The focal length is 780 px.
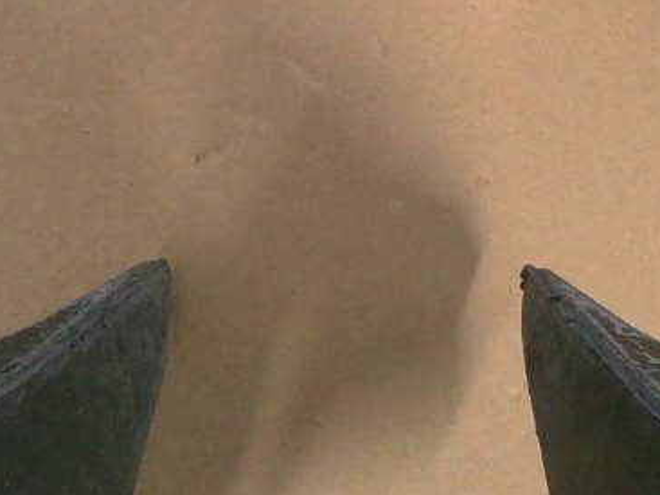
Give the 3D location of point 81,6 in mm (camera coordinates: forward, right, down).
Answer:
(149, -48, -47)

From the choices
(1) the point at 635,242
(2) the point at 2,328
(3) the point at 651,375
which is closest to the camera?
(3) the point at 651,375

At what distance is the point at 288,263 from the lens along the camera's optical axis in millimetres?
157

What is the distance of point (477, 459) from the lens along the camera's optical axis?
166 mm

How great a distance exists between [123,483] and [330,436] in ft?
0.149

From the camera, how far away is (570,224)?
0.171 meters

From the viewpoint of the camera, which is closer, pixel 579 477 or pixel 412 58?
pixel 579 477

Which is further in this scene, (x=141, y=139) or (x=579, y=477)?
(x=141, y=139)

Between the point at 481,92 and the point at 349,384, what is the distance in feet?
0.222

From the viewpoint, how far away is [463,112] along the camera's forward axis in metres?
0.165

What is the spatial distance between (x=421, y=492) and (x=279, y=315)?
0.155 ft

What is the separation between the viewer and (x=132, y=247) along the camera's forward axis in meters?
0.152

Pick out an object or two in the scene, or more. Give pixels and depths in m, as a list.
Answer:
- lid (389, 112): 0.161 m

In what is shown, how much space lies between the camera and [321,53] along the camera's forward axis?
0.158m

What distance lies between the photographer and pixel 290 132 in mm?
157

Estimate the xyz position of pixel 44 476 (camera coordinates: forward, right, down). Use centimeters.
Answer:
(9.8, -3.4, 2.7)

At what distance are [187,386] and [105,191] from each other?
1.60 inches

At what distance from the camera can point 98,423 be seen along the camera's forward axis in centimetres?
11.6
